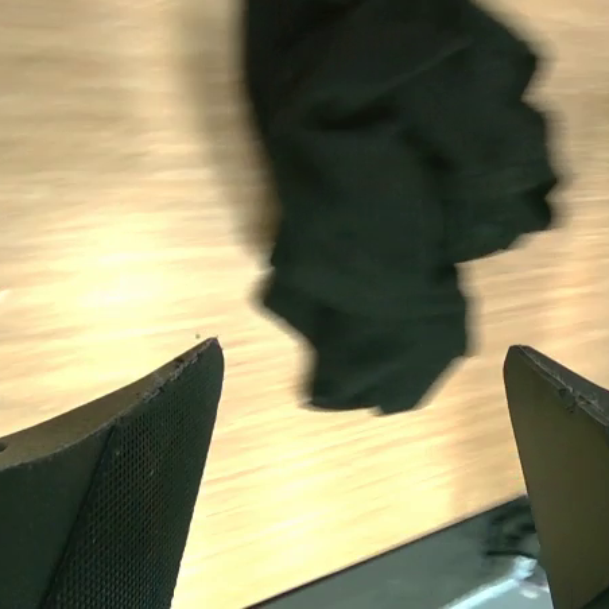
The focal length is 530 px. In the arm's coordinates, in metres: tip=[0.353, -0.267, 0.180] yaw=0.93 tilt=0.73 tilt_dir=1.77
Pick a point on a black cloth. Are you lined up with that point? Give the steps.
Black cloth: pixel (403, 143)
Going straight down, the gripper lands at: (213, 230)
Offset right in the image ≈ 0.085 m
Offset up in the image ≈ 0.045 m
Image right, in the arm's axes = (cos(yaw), sin(yaw)) = (cos(0.93), sin(0.93)) = (0.598, 0.802)
Image up, in the arm's axes = (-sin(yaw), cos(yaw)) = (-0.802, 0.598)
Move = offset right × image right + offset up × image up = 0.085 × (0.598, 0.802) + 0.045 × (-0.802, 0.598) = (0.015, 0.095) m
Target = tip + move = (0.353, -0.267) + (0.015, 0.095) = (0.368, -0.172) m
Distance to move = √(0.015² + 0.095²) = 0.096 m
Lined up (within 0.02 m)? 0.096 ≥ 0.02, so no
